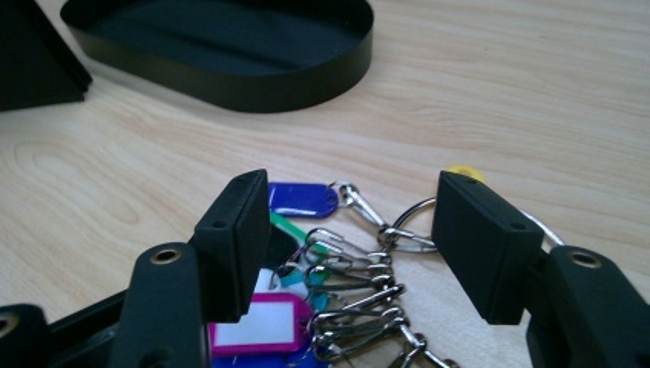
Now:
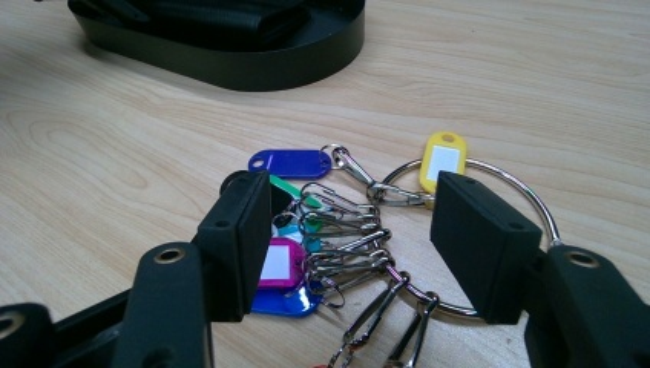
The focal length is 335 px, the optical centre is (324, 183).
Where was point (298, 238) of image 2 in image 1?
[302, 290]
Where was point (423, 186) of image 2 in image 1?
hidden
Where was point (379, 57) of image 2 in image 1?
[388, 77]
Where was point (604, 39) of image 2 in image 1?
[626, 61]
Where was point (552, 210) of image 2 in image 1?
hidden
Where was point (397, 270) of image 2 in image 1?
[413, 332]
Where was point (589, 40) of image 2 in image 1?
[610, 62]
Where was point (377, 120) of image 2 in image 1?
[387, 149]
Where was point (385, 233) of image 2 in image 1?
[399, 289]
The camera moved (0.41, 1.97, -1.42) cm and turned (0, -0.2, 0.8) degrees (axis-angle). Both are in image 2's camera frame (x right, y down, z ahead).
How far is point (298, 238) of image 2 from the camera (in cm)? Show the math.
Same point in image 1: (302, 290)
Lens distortion: small
With the camera's turn undone = (302, 290) rotated by (0, 0.2, -0.8) degrees = (305, 290)
Disparity in y = 290 - 238 = 52 px
Pixels from centre = 290 - 183 = 107 px
Depth = (focal length * move down - pixels from centre * move ahead) / disparity = (335 * 1.97 - 107 * (-1.42)) / 52 = (659.95 - (-151.94)) / 52 = 811.89 / 52 = 15.6 cm
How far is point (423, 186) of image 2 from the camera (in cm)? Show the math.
Same point in image 1: hidden, so can't triangulate
Depth by eye ≈ 16.6 cm
